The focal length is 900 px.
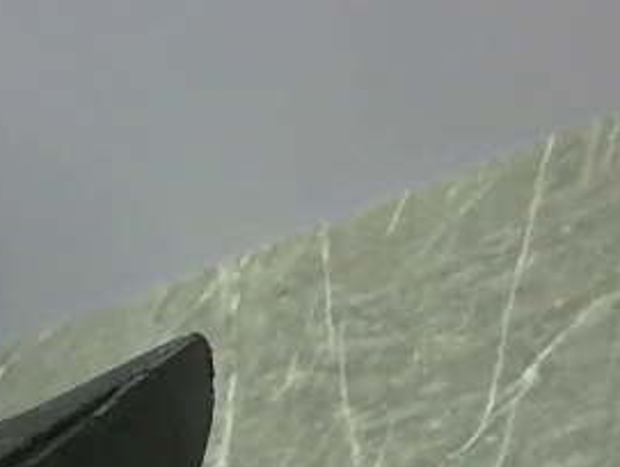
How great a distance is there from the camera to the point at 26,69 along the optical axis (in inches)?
33.35

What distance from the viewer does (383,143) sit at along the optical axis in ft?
2.770

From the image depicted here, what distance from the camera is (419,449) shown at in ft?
2.067

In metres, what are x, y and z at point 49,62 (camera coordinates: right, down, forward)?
(-0.220, -0.147, 0.840)

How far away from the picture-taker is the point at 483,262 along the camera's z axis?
0.732m

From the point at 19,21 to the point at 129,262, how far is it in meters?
0.273

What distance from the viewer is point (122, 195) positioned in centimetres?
92.7

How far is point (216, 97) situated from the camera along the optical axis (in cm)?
83.8

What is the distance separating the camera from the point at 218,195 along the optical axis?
2.988 feet

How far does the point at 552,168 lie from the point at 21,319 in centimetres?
61.6

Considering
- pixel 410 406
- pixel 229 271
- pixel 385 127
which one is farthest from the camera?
pixel 229 271

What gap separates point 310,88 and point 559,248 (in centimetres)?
27.1

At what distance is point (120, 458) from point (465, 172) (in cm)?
74.1

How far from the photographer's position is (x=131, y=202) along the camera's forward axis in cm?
93.2

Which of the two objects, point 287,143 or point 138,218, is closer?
point 287,143

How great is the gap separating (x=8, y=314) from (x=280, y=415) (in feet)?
1.462

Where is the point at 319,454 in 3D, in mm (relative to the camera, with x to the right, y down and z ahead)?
(8, 166, 682)

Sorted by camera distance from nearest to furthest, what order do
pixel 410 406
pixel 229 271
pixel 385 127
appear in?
1. pixel 410 406
2. pixel 385 127
3. pixel 229 271

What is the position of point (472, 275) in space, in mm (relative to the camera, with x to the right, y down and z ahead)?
(133, 35, 730)

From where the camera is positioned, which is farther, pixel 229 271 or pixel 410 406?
pixel 229 271

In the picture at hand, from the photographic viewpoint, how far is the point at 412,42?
77.3 centimetres

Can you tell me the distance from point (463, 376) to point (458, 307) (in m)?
0.072

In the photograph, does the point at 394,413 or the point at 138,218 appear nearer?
the point at 394,413
